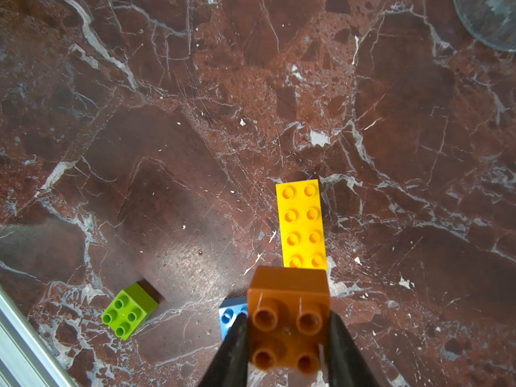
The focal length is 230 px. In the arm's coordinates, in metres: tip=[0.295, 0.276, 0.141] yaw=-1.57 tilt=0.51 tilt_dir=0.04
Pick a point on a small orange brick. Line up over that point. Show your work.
Small orange brick: pixel (288, 314)
Where the gripper would land: (287, 323)
Error right in the picture ~ 0.000 m
Error up in the picture ~ 0.007 m
Picture right, in the arm's axes = (cos(yaw), sin(yaw)) = (cos(-1.57), sin(-1.57)) = (0.001, -1.000)
Picture up, in the arm's axes = (-sin(yaw), cos(yaw)) = (1.000, 0.001)
Move = error right * picture right + error up * picture up = 0.000 * (0.001, -1.000) + 0.007 * (1.000, 0.001) = (0.007, 0.000) m
Target = tip + move = (0.295, 0.276) + (0.007, 0.000) = (0.302, 0.276) m
Length of the move = sqrt(0.007**2 + 0.000**2) = 0.007 m
Lined up already (within 0.02 m)? 0.007 < 0.02, so yes
